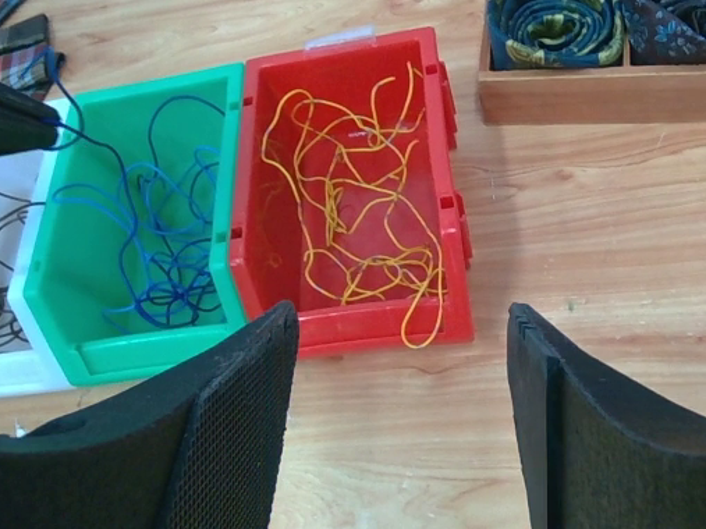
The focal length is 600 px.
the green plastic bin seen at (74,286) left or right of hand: left
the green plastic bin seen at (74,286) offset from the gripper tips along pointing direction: 126 mm
